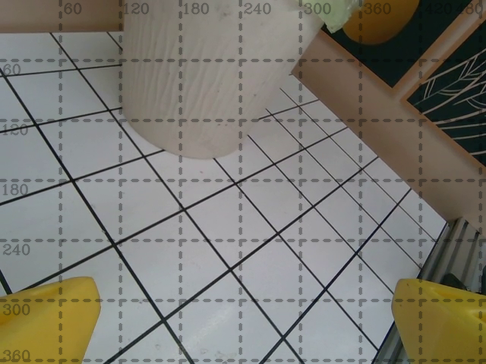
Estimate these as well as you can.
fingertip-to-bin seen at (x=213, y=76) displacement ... Left 3.5 cm, then up 3.1 cm, then forward 28.9 cm.
